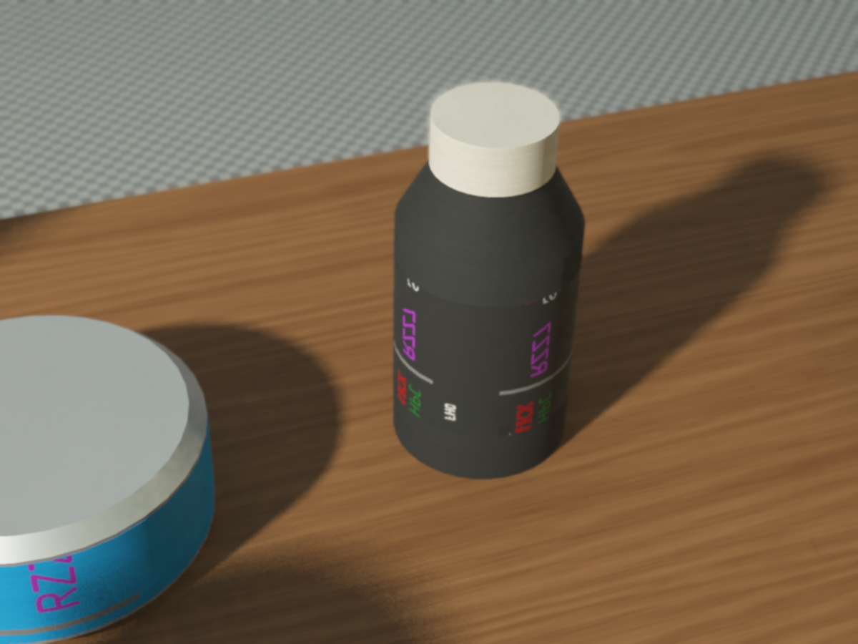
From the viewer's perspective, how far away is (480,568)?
36.4cm

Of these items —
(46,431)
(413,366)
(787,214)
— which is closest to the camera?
(46,431)

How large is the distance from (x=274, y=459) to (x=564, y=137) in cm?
18.5

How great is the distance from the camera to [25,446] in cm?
34.4

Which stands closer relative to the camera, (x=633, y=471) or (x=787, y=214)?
(x=633, y=471)

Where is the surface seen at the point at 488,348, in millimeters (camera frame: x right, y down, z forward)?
(14, 6, 361)

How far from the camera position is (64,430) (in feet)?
1.14

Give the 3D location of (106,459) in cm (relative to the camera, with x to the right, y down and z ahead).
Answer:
(-7.3, 3.1, 34.1)

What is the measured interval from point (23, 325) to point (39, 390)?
0.03 meters

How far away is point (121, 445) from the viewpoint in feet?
1.13

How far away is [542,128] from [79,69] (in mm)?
2015

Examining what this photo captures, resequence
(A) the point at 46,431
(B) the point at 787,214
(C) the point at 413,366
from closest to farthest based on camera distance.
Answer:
(A) the point at 46,431
(C) the point at 413,366
(B) the point at 787,214

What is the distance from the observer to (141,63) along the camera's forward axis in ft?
7.45

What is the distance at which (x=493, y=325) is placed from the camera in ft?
1.17

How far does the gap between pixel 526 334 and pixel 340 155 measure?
1.74 meters

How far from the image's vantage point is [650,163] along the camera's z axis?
1.671 feet

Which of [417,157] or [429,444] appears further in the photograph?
[417,157]

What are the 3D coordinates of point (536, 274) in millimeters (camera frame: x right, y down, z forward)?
(25, -11, 350)

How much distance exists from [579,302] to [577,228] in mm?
91

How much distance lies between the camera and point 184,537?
1.150 ft

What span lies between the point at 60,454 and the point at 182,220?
0.15 metres

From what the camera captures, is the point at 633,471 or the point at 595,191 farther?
the point at 595,191

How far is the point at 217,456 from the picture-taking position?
1.289 feet
